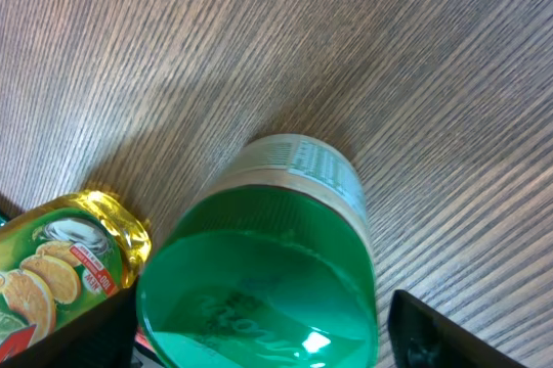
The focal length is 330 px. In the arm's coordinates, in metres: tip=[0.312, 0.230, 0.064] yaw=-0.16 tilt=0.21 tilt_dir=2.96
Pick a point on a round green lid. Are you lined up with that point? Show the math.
Round green lid: pixel (257, 285)
Going straight down, the gripper lands at: (263, 304)
Error right in the image ≈ 0.001 m
Error up in the image ≈ 0.018 m
Image right, in the arm's axes = (cos(yaw), sin(yaw)) = (cos(-0.16), sin(-0.16)) = (0.987, -0.159)
Image up, in the arm's axes = (-sin(yaw), cos(yaw)) = (0.159, 0.987)
Move = error right × image right + error up × image up = 0.001 × (0.987, -0.159) + 0.018 × (0.159, 0.987) = (0.004, 0.018) m
Goal = tip + move = (0.312, 0.230) + (0.004, 0.018) = (0.316, 0.248) m
Distance to move = √(0.004² + 0.018²) = 0.018 m
Lined up (within 0.02 m)? 0.018 < 0.02, so yes
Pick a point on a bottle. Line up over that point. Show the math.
Bottle: pixel (56, 261)
Going straight down, the gripper lands at: (263, 304)
Error right in the image ≈ -0.097 m
Error up in the image ≈ -0.019 m (measured parallel to the ground, though from here the point appears above the landing spot)
Image right, in the arm's axes = (cos(yaw), sin(yaw)) = (cos(-0.16), sin(-0.16)) = (0.987, -0.159)
Image up, in the arm's axes = (-sin(yaw), cos(yaw)) = (0.159, 0.987)
Move = error right × image right + error up × image up = -0.097 × (0.987, -0.159) + (-0.019) × (0.159, 0.987) = (-0.099, -0.003) m
Goal = tip + move = (0.312, 0.230) + (-0.099, -0.003) = (0.213, 0.227) m
Distance to move = √((-0.099)² + (-0.003)²) = 0.099 m
Already lined up (within 0.02 m)? 0.099 ≥ 0.02, so no
